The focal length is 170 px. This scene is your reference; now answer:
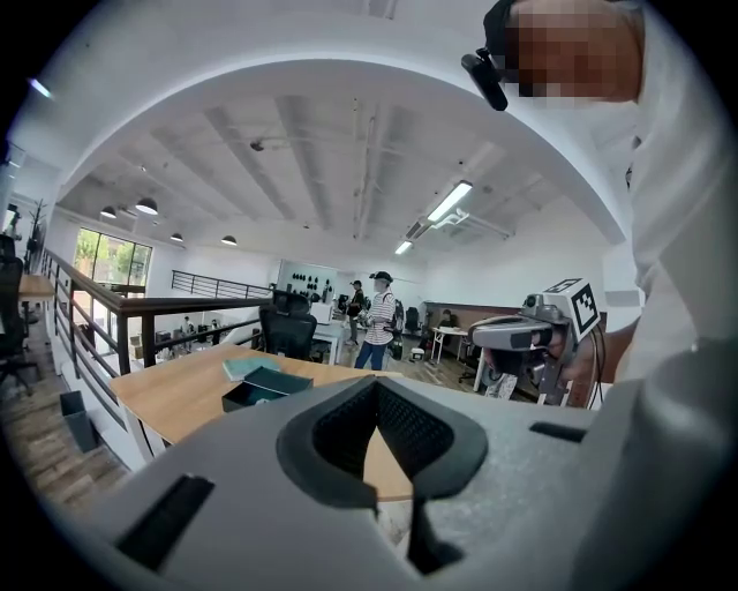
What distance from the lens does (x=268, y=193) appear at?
4004 mm

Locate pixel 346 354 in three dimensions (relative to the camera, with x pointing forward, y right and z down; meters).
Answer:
(3.476, -0.503, 1.296)

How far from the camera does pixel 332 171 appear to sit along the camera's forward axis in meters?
3.151

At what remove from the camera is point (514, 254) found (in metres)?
2.634

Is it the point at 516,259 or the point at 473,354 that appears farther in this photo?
the point at 473,354

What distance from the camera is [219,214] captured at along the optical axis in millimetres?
5052

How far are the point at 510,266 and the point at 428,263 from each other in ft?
12.427

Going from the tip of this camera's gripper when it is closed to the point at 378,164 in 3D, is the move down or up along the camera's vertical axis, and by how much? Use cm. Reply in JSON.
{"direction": "up", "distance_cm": 226.8}

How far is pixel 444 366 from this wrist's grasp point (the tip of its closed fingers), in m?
3.968

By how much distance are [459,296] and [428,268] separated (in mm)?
2335

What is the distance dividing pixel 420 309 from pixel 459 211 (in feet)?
14.477

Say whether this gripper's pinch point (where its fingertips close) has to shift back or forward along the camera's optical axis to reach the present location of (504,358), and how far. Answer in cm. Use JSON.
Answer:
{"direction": "forward", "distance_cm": 9.3}

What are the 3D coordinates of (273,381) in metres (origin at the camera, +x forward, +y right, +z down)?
(0.580, -0.374, 0.344)

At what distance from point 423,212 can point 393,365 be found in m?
3.490

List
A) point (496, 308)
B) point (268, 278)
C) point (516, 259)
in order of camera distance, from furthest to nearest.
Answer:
point (268, 278) → point (496, 308) → point (516, 259)

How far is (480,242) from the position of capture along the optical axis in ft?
12.066

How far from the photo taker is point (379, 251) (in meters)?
6.274

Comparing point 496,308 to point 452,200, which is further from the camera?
point 496,308

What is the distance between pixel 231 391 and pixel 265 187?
513.9 cm

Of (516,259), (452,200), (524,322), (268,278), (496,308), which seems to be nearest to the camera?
(524,322)

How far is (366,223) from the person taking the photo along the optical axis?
191.36 inches

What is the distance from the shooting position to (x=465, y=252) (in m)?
4.240

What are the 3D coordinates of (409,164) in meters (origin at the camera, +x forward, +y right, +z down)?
(2.497, 0.655, -2.145)

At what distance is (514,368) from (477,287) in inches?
161.88

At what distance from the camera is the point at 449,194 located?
2235 mm

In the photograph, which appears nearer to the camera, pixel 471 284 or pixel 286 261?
pixel 471 284

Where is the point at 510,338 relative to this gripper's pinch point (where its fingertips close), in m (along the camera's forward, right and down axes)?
(0.064, 0.160, 0.002)
